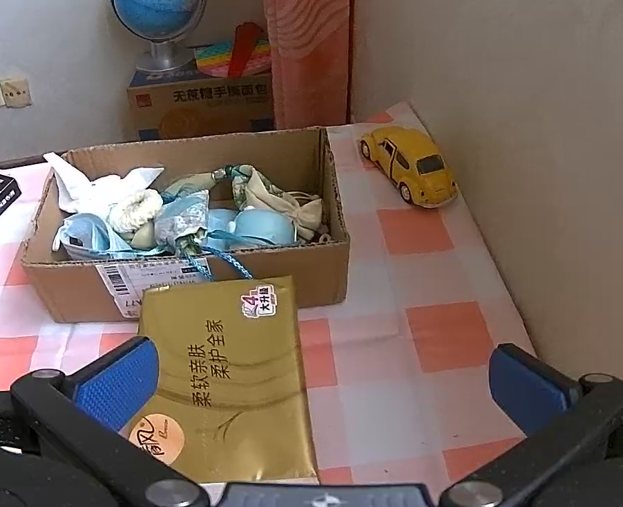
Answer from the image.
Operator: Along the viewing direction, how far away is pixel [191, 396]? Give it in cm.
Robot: Measured from the camera, pixel [191, 396] is 25 centimetres away.
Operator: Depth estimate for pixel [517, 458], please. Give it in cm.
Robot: Pixel [517, 458] has a depth from the camera of 6 centimetres.
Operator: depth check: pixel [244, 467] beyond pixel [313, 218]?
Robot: No.
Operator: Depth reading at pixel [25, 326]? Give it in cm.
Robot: Pixel [25, 326] has a depth from the camera of 36 centimetres.
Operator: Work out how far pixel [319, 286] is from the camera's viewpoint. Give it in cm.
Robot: Looking through the camera, pixel [319, 286] is about 35 centimetres away.
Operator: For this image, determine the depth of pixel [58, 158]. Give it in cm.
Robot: The distance from the camera to pixel [58, 158] comes out to 37 centimetres.
